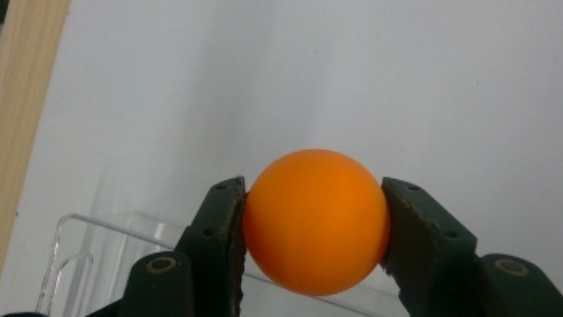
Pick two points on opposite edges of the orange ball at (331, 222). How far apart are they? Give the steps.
Real size ≈ 3.5 cm
Edge pixels: (243, 222), (388, 222)
Size in the image = 388 - 243 = 145 px
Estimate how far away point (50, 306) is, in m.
0.329
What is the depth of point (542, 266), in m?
0.252
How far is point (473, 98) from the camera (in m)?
0.264
